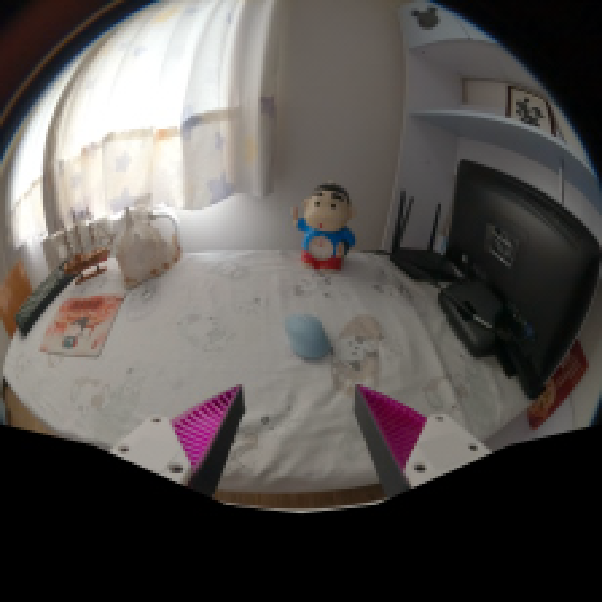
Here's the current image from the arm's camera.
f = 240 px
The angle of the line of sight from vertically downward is 52°.
